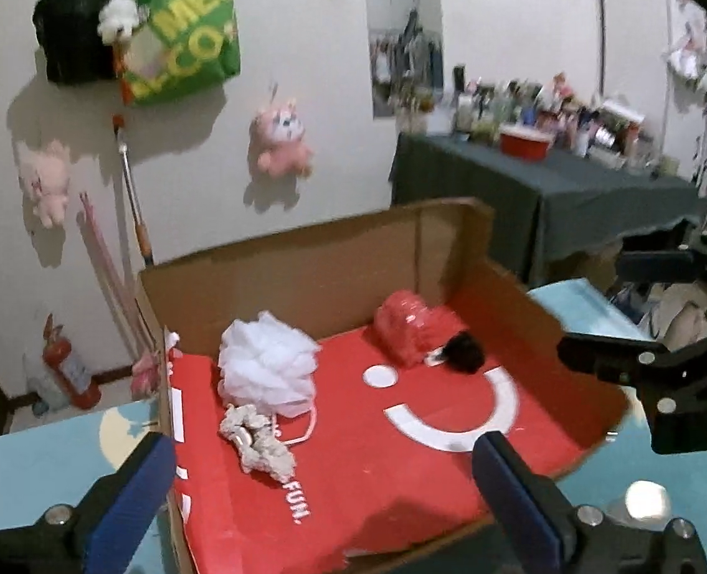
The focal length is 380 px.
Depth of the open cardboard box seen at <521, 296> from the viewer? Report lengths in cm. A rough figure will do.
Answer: 37
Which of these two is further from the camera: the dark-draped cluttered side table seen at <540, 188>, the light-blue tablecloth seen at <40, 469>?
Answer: dark-draped cluttered side table
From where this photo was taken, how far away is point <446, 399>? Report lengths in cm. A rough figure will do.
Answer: 35
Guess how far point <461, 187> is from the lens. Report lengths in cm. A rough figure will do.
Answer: 104
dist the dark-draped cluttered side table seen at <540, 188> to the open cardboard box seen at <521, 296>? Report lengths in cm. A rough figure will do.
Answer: 54
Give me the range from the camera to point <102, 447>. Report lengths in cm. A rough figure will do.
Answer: 30
